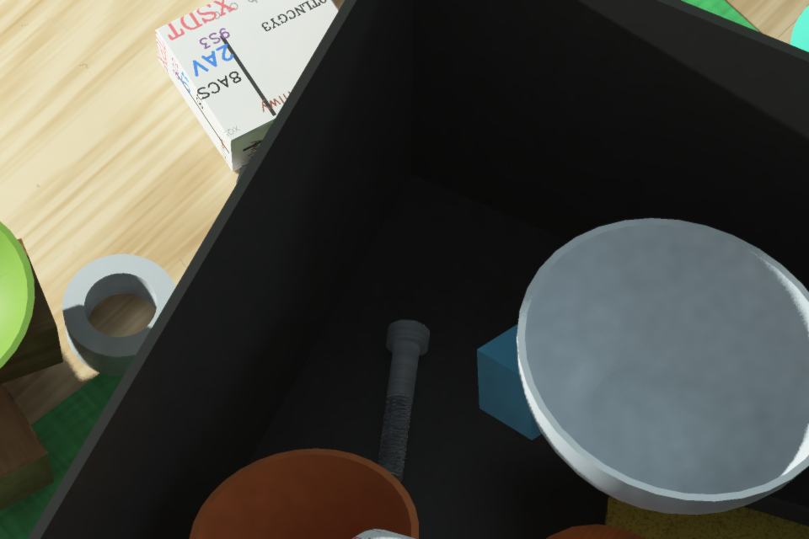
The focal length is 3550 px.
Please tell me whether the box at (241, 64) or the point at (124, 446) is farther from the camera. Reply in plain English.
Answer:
Depth comparison of the box at (241, 64) and the point at (124, 446): the farther is the box at (241, 64).
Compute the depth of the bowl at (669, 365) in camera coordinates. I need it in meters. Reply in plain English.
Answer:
From the lens, the bowl at (669, 365) is about 1.43 m away.
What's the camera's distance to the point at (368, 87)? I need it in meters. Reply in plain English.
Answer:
Seen from the camera, the point at (368, 87) lies at a depth of 1.47 m.
